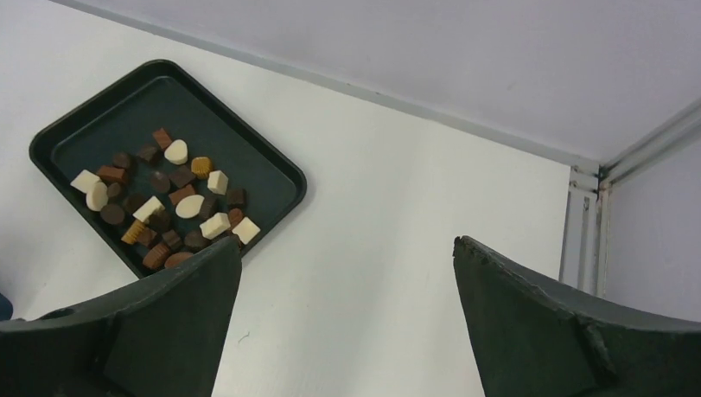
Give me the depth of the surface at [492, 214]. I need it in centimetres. 53.8 cm
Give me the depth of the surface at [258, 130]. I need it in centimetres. 57.2 cm
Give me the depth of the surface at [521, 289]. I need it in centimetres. 9.0 cm
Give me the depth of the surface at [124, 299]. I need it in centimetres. 8.3 cm
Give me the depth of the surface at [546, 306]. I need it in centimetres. 7.9 cm
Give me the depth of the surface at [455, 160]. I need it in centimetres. 57.0 cm
